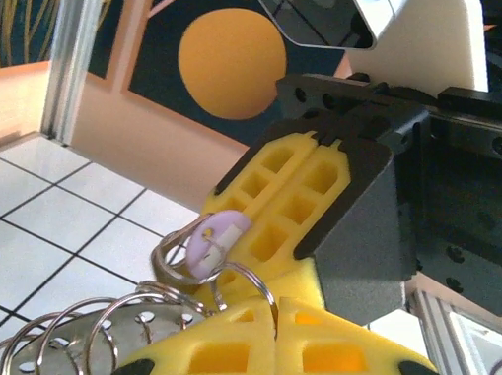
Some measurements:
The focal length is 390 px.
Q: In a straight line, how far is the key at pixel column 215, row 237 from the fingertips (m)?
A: Measured from the fingertips, the key at pixel column 215, row 237 is 0.029 m away.
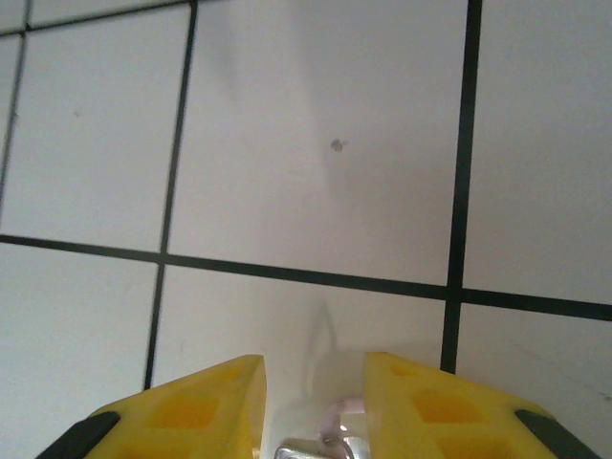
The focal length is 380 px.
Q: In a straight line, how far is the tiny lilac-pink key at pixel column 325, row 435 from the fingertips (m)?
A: Measured from the fingertips, the tiny lilac-pink key at pixel column 325, row 435 is 0.031 m away.
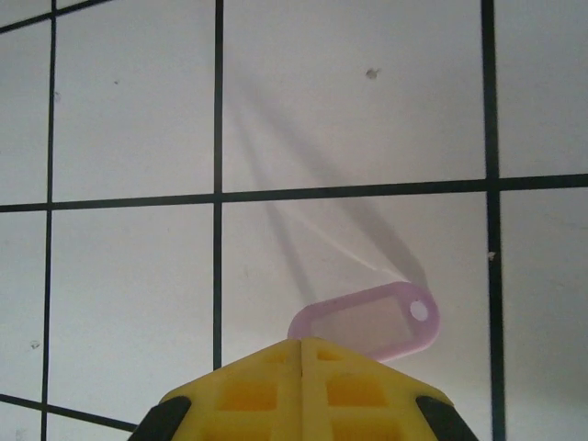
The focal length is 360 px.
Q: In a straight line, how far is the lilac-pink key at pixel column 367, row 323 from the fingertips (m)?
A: Measured from the fingertips, the lilac-pink key at pixel column 367, row 323 is 0.040 m away.
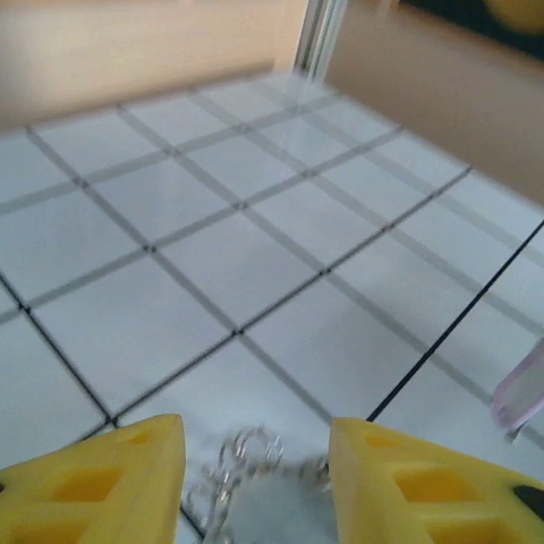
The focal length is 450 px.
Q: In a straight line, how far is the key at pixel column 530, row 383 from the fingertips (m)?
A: Measured from the fingertips, the key at pixel column 530, row 383 is 0.160 m away.
